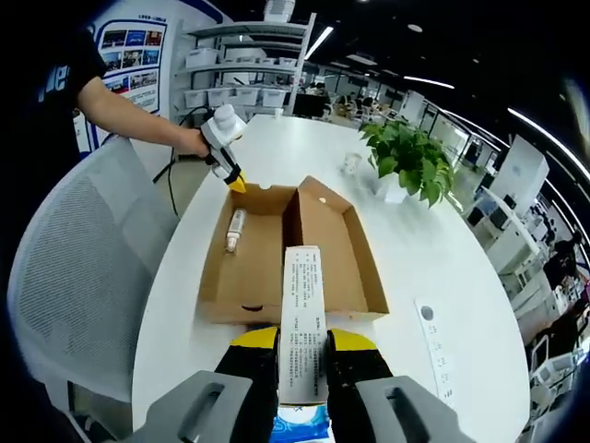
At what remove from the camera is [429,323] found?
349 mm

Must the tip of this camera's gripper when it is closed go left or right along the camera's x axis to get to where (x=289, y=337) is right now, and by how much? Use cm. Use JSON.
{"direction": "left", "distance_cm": 1.9}

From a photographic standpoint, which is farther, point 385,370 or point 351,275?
point 351,275

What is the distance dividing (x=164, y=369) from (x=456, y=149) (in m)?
6.595

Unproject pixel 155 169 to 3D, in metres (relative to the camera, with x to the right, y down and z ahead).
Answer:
(-1.710, -0.797, 1.671)

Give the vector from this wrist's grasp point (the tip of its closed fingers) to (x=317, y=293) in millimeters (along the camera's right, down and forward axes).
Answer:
(-2, -19, -4)

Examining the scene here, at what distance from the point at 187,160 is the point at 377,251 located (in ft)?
8.844

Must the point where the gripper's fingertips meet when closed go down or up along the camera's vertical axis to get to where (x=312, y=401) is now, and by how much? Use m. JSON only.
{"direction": "down", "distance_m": 0.027}

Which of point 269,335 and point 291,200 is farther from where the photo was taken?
point 291,200

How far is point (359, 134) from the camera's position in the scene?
145.6 centimetres

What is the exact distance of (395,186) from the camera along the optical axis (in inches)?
24.07

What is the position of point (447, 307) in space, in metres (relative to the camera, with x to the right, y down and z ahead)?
(0.381, 0.184, 0.386)

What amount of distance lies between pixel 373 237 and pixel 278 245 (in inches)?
10.40

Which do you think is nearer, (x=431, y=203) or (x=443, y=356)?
(x=443, y=356)

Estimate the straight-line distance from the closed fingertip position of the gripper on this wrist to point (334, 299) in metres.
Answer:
0.187

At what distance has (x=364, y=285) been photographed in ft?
1.226

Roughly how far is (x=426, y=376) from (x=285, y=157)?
0.860 metres

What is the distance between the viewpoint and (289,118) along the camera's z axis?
4.469 feet

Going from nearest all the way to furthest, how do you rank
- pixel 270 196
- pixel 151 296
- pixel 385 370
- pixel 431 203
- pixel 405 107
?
pixel 385 370 < pixel 151 296 < pixel 270 196 < pixel 431 203 < pixel 405 107

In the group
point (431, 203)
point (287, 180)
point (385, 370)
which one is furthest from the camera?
point (287, 180)

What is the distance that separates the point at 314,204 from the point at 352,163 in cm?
39.6

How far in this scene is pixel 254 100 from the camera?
182.2 centimetres

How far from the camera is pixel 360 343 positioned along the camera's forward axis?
0.087 m

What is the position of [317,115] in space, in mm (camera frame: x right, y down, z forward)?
(214, -1810, 2471)

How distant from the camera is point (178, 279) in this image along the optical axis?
1.044ft

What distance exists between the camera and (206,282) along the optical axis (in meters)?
0.259

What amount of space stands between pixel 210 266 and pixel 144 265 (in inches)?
7.53
